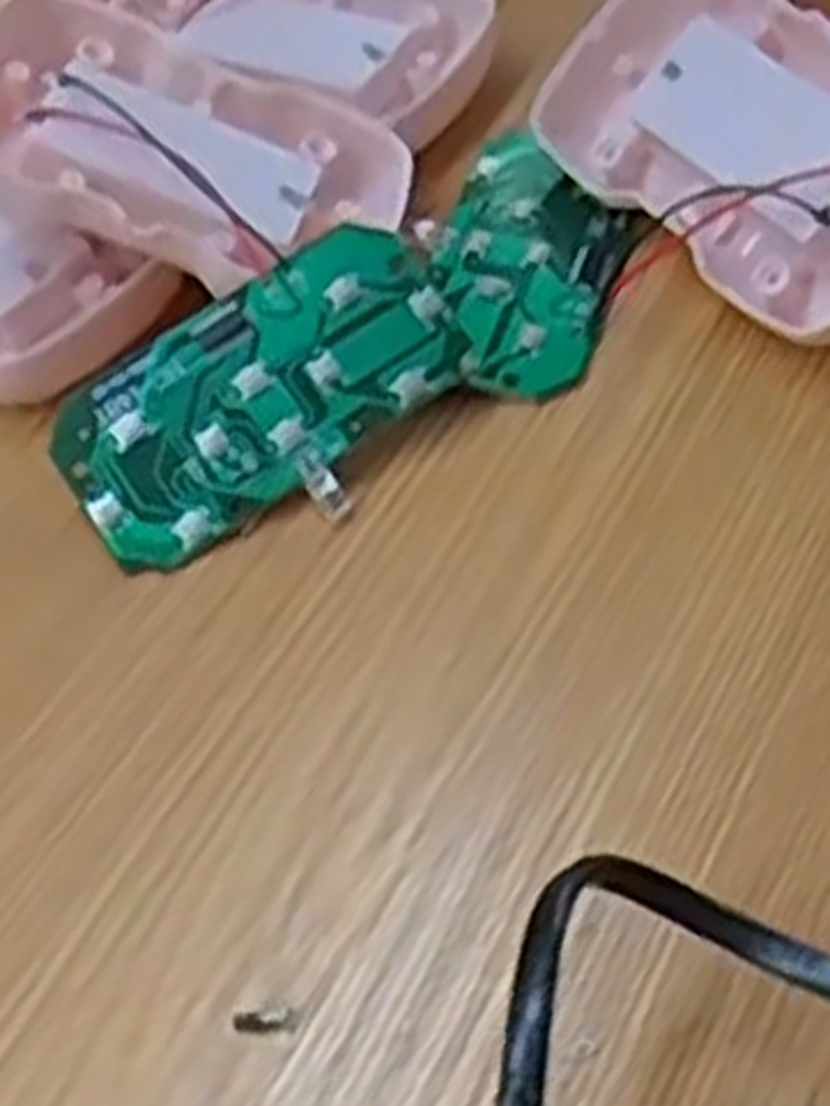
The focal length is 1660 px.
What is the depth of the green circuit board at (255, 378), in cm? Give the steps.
Opposite edges: (80, 512), (441, 295)
Physical span: about 7.6 cm
Apparent span = sqrt((441 - 80)^2 + (512 - 295)^2) = 421 px
Distance from the camera = focal length * physical span / apparent span = 1660 * 7.6 / 421 = 30.0 cm
